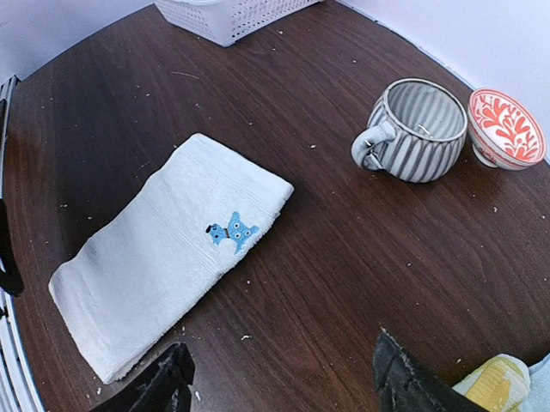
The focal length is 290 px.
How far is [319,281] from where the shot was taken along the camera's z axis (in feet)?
0.81

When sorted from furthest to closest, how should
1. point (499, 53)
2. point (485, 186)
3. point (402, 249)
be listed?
point (499, 53) → point (485, 186) → point (402, 249)

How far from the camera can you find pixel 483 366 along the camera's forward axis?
0.608ft

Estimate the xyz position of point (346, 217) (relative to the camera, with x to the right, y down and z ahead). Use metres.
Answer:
(0.065, 0.013, 0.274)

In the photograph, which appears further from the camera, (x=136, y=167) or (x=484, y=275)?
(x=136, y=167)

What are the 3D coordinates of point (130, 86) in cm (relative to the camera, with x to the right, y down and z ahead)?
(-23.0, -18.3, 38.5)

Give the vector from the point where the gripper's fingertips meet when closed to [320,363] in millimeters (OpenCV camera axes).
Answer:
(33, 77, 123)

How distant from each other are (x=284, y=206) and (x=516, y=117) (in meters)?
0.32

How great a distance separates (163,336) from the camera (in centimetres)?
22.8

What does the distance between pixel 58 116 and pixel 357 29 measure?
20.85 inches

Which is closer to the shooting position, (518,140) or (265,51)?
(518,140)

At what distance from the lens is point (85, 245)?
0.26 metres

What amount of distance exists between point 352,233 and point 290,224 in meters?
0.06

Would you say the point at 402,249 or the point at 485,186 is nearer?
the point at 402,249

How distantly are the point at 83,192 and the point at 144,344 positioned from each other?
0.20 metres

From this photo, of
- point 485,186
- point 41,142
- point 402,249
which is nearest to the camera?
point 402,249

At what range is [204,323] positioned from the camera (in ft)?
0.77

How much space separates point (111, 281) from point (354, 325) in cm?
22.7

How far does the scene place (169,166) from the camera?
289mm

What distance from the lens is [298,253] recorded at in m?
0.26

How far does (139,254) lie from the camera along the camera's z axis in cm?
25.4

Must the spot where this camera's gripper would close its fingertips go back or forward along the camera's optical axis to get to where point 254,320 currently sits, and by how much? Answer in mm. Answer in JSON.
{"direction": "forward", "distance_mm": 142}

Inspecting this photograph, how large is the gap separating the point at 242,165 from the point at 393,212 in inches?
6.14

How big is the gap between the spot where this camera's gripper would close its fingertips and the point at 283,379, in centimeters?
14.9

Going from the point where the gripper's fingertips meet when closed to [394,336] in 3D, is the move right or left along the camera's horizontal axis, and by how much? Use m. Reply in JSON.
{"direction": "right", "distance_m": 0.098}

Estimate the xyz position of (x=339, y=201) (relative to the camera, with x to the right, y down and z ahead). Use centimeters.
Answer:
(5.9, -0.3, 28.2)

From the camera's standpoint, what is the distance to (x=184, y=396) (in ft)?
0.27
